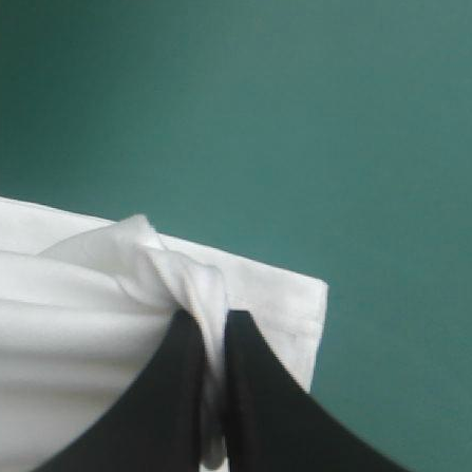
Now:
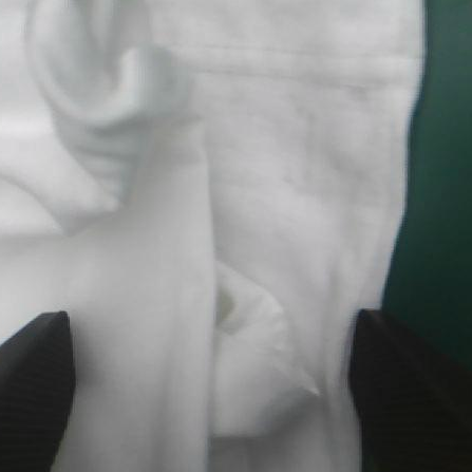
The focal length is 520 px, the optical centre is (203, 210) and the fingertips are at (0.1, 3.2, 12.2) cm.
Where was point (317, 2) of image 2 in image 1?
[279, 282]
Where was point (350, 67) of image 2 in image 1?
[291, 322]
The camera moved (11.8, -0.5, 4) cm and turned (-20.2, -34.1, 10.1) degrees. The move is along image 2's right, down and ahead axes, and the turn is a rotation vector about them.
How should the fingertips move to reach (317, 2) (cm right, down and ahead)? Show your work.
In image 1: (279, 282)
Lens distortion: small
Corrected for the turn = (279, 282) rotated by (20.2, 34.1, -10.1) degrees = (685, 27)
Disparity in x = 685 - 317 = 368 px
Pixels from centre = 685 - 203 = 482 px
Depth = (focal length * move right - pixels from centre * move ahead) / disparity = (520 * 11.8 - 482 * 4) / 368 = (6136 - 1928) / 368 = 4208 / 368 = 11.4 cm
Right of the camera = (x - centre x) * depth / focal length = (317 - 203) * 11.4 / 520 = 2.5 cm
Down from the camera = (y - centre y) * depth / focal length = (2 - 210) * 11.4 / 520 = -4.6 cm
Offset = (right, down, depth) - fingertips = (2.5, -4.6, 11.4) - (0.1, 3.2, 12.2) = (2.4, -7.8, -0.8) cm
Between the fingers? no
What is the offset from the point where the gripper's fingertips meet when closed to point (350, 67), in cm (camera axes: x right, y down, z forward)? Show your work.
In image 1: (291, 322)
Lens distortion: small
Corrected for the turn = (291, 322) rotated by (20.2, 34.1, -10.1) degrees = (708, 79)
Disparity in x = 708 - 350 = 358 px
Pixels from centre = 708 - 203 = 505 px
Depth = (focal length * move right - pixels from centre * move ahead) / disparity = (520 * 11.8 - 505 * 4) / 358 = (6136 - 2020) / 358 = 4116 / 358 = 11.5 cm
Right of the camera = (x - centre x) * depth / focal length = (350 - 203) * 11.5 / 520 = 3.3 cm
Down from the camera = (y - centre y) * depth / focal length = (67 - 210) * 11.5 / 520 = -3.2 cm
Offset = (right, down, depth) - fingertips = (3.3, -3.2, 11.5) - (0.1, 3.2, 12.2) = (3.2, -6.4, -0.7) cm
Between the fingers? no
